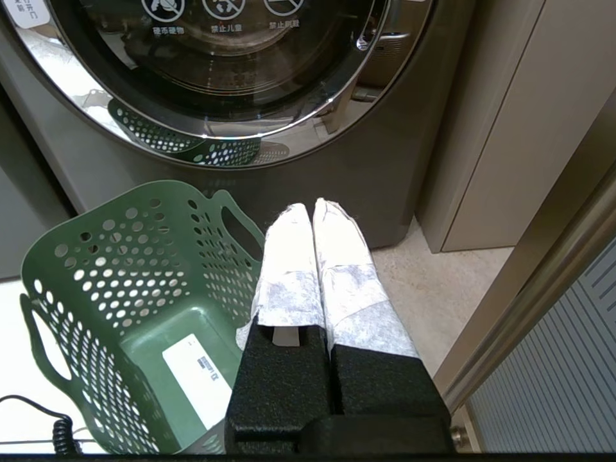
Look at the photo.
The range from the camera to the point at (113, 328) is 717 millimetres.
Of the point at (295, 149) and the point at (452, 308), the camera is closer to the point at (295, 149).
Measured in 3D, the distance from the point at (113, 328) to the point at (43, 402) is 172 millimetres.
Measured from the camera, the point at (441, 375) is 645 millimetres away.
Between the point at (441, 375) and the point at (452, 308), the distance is 206 millimetres.
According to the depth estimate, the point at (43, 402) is 689 millimetres from the camera.
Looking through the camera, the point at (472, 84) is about 642 millimetres away.
